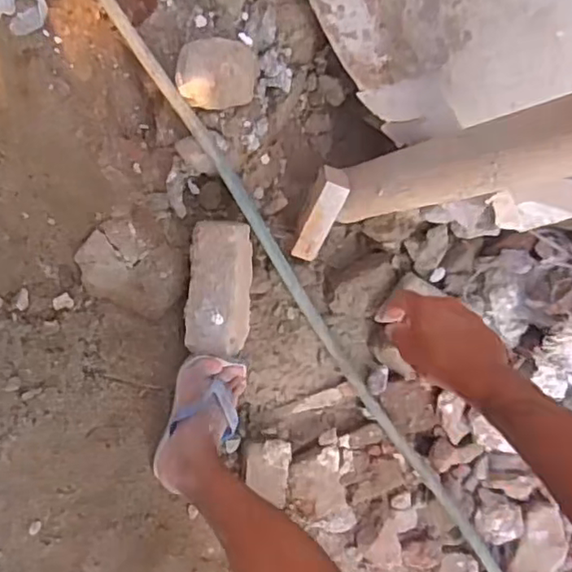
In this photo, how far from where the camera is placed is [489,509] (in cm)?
111.8

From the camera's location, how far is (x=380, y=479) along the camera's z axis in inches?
41.77

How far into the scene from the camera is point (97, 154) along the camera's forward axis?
35.21 inches

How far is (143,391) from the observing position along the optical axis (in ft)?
3.132

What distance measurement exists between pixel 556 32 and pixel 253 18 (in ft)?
1.291

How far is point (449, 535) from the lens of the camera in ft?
3.658

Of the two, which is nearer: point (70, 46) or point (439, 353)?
point (439, 353)

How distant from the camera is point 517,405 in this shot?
1.608 ft

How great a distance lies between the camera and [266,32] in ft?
2.963

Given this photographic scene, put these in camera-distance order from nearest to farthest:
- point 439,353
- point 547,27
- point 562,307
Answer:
point 439,353 → point 547,27 → point 562,307

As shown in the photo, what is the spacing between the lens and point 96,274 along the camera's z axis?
2.954 feet

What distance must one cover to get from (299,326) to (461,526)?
16.59 inches

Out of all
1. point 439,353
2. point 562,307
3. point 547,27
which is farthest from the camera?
point 562,307

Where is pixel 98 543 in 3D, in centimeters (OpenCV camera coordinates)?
(-30.6, 41.7, 94.1)

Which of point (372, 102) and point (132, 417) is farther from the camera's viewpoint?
point (132, 417)

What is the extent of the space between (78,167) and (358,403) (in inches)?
23.36

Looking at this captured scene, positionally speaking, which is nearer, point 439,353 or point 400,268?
point 439,353

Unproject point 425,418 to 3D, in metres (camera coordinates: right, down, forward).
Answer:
(0.218, 0.219, 1.074)

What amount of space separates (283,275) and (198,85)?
1.042 ft

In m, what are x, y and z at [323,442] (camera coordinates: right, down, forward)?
(0.051, 0.254, 1.025)

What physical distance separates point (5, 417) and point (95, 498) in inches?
7.70

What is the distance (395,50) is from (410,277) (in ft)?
1.055

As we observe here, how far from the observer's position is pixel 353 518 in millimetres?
1058
